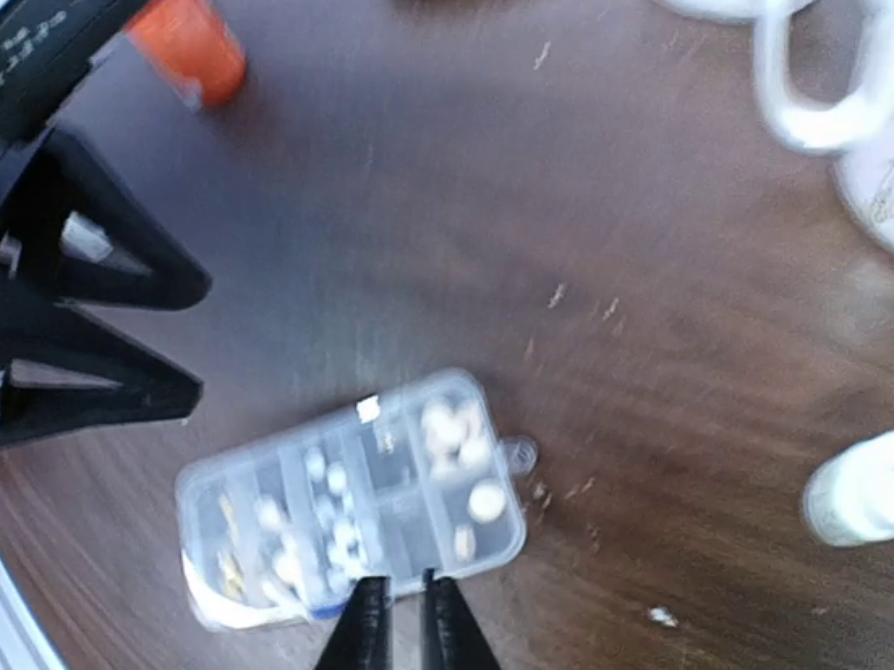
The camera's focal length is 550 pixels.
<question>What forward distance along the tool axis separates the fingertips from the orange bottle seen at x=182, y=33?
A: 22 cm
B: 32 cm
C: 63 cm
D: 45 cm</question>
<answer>B</answer>
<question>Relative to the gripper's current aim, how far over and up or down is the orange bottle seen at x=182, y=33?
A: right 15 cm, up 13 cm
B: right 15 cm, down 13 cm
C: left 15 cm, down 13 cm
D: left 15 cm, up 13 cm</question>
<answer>D</answer>
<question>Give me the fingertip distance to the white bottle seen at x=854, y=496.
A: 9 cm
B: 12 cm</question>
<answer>B</answer>
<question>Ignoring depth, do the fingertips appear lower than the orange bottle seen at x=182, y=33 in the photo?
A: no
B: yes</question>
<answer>B</answer>
